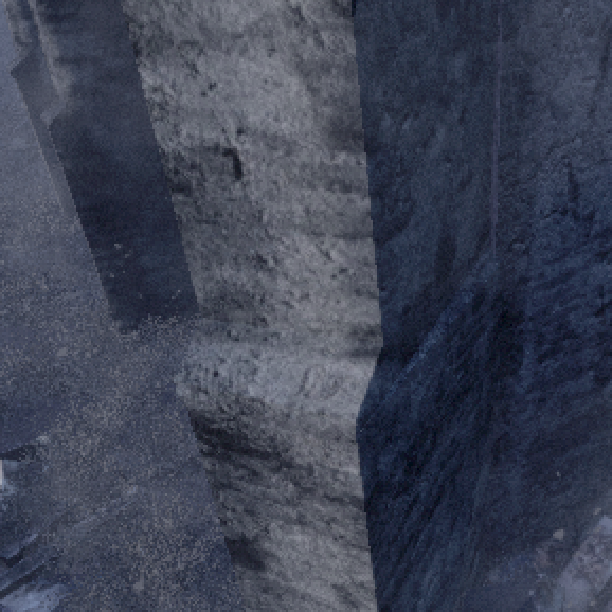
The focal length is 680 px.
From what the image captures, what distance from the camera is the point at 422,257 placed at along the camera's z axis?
2106mm

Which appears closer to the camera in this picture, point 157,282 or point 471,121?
point 471,121

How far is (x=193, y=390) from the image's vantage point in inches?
81.5

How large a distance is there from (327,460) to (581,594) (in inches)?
83.2

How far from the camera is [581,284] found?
3.11 metres

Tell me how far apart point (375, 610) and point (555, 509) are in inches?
78.3

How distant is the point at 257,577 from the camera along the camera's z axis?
2.39m

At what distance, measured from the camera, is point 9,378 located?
6808mm

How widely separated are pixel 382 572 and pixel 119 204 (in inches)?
204

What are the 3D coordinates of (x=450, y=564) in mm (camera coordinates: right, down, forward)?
(631, 1135, 2778)

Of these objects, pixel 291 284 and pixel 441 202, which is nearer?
pixel 291 284

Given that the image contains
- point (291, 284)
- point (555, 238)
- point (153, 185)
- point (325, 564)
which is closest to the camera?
point (291, 284)

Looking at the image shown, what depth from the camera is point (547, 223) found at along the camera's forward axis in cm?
290

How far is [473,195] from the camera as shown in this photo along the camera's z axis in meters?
2.56

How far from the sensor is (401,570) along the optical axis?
2.24 m

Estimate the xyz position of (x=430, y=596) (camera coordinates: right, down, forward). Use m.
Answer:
(0.51, 1.19, 2.59)

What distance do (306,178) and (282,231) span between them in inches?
6.6

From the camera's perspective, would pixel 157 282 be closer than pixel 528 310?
No

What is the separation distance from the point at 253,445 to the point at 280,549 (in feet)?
1.42

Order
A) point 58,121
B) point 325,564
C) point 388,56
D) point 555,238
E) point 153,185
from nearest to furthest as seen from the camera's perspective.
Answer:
point 388,56
point 325,564
point 555,238
point 58,121
point 153,185

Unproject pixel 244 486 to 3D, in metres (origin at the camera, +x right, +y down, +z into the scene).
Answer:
(-0.18, 0.58, 2.18)

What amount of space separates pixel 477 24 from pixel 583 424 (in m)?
2.15

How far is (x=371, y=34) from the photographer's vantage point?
1658 millimetres
